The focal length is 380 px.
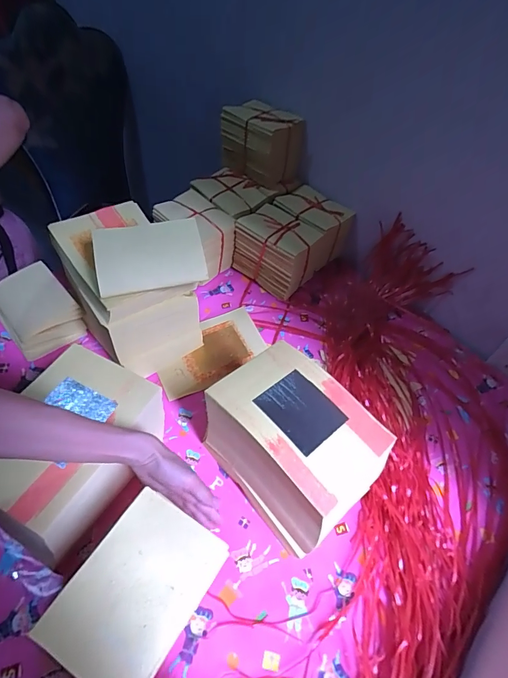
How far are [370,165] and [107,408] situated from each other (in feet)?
2.895

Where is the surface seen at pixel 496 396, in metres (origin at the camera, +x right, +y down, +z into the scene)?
(0.484, 0.115, 0.764)

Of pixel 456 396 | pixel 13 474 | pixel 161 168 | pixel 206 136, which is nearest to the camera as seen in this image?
pixel 13 474

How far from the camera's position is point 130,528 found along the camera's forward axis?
42.3cm

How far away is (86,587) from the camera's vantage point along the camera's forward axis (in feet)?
1.261

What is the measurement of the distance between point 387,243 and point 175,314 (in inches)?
19.78

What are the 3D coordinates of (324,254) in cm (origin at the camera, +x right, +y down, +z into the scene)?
(16.3, -19.6, 89.2)

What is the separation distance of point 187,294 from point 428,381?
19.96 inches

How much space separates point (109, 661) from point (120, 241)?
540 mm

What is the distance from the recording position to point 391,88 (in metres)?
0.846

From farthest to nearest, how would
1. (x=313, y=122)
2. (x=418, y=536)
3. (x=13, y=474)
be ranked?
(x=313, y=122) > (x=418, y=536) > (x=13, y=474)

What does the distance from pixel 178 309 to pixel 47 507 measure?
13.94 inches

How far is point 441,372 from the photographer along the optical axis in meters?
0.790

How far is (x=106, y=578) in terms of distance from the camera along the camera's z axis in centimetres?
39.2

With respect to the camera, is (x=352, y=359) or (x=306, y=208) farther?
(x=306, y=208)

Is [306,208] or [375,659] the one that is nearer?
[375,659]

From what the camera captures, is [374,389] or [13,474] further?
[374,389]

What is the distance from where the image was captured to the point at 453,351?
81.9 centimetres

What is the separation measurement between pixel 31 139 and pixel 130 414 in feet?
3.776

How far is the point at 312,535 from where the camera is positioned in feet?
1.635

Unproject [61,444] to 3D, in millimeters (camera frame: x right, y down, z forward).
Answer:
(-202, 111, 403)

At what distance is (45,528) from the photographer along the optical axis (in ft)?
1.403

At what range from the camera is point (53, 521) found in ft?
1.418
